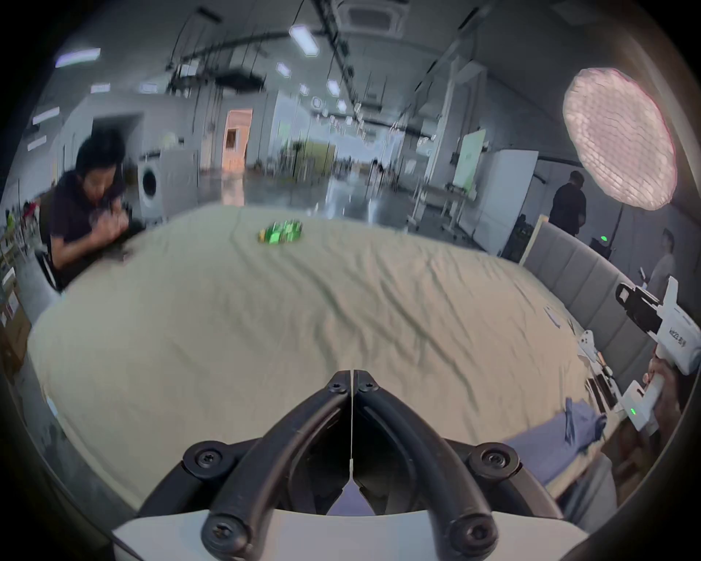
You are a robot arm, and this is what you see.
[request] Depth check: which is nearer the camera, the point at (287, 162) or the point at (330, 422)?
[reply] The point at (330, 422).
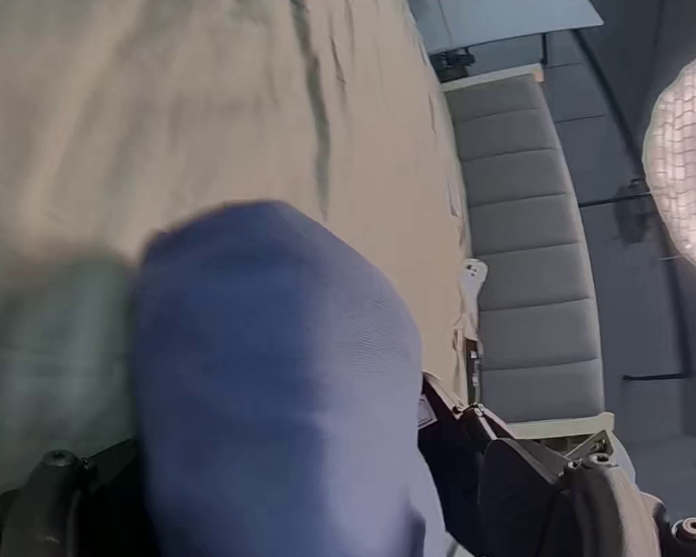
[request] Depth check: which is nearer the camera, the point at (87, 441) or the point at (615, 264)?
[reply] The point at (87, 441).
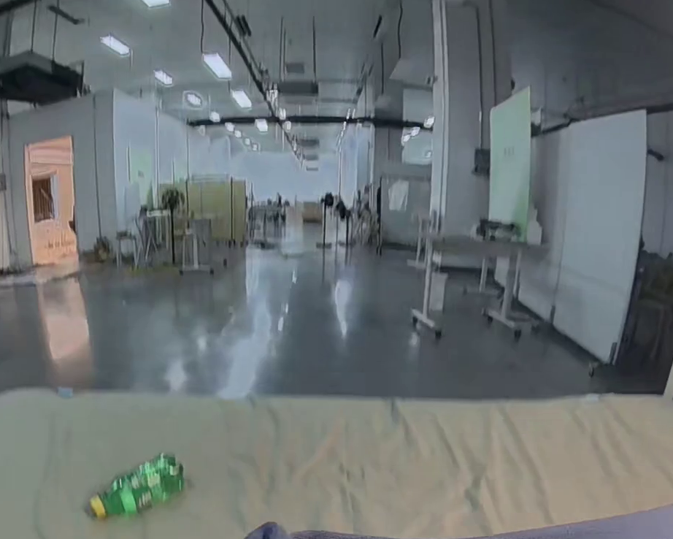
[request] Depth check: which is nearer the camera, the point at (403, 272) or the point at (258, 14)?
[reply] The point at (403, 272).
